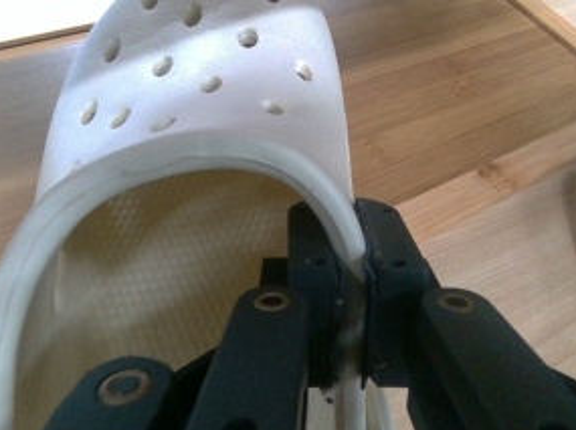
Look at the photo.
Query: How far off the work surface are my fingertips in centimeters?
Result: The drop is 9 cm.
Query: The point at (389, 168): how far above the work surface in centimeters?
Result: It's 0 cm up.
